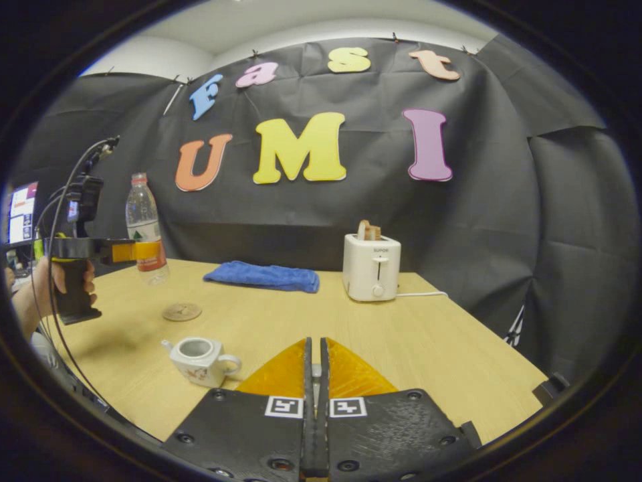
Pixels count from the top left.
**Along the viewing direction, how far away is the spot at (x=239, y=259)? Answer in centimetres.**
Maybe 81.5 cm.

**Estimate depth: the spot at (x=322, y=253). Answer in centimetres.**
Somewhere near 76.0 cm.

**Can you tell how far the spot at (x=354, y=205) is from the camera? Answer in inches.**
About 27.7 in.

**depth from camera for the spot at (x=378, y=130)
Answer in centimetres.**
I'd say 64.5 cm.

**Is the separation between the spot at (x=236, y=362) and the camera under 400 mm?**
yes

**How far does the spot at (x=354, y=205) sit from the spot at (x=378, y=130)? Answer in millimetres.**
Looks like 328 mm.

